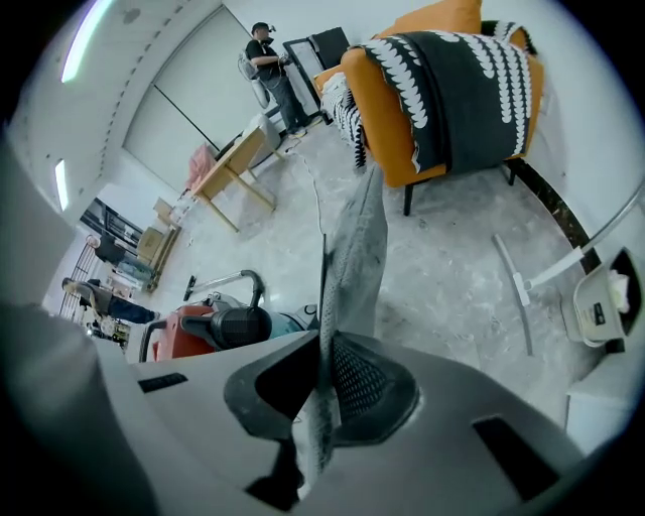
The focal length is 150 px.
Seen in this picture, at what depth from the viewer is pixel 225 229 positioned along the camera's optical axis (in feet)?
4.464

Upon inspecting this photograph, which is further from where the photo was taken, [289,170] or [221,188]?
[289,170]

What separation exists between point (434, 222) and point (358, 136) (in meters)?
0.403

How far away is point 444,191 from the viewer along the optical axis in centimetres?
51.3

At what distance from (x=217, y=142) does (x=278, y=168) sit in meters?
2.163

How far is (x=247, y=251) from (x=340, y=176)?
0.764 meters

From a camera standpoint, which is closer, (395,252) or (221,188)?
(395,252)

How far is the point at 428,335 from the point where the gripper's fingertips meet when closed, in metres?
0.435

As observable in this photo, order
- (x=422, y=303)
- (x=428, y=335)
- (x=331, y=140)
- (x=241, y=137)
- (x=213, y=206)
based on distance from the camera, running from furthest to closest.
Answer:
(x=241, y=137)
(x=331, y=140)
(x=213, y=206)
(x=422, y=303)
(x=428, y=335)

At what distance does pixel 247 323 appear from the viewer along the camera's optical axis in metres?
0.180

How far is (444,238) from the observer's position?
0.449 metres

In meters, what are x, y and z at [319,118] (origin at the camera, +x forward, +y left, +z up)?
(1.734, 0.028, 2.047)

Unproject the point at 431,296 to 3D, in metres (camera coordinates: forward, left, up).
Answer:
(0.400, -0.335, -0.111)

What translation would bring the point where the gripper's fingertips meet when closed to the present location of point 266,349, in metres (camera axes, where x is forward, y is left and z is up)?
(-0.030, 0.024, 0.003)

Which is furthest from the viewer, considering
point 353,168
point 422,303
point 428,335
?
point 353,168

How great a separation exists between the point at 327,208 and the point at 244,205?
1.043 meters

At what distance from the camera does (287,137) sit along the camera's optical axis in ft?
6.453

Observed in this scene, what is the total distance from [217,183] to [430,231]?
1.161m

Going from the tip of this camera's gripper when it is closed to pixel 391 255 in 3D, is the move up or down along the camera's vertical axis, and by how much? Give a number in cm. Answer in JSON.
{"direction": "up", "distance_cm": 7.0}

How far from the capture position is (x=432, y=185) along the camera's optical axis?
1.805 ft

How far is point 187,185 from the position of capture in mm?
2191

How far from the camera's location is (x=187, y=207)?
110.58 inches

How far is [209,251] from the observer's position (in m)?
1.336

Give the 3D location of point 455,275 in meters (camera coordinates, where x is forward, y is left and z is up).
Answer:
(0.389, -0.417, -0.048)

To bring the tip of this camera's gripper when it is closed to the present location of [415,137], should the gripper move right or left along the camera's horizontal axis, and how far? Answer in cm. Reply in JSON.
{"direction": "right", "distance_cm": 22.1}

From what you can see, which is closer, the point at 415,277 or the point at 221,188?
the point at 415,277

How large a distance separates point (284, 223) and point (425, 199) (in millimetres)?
749
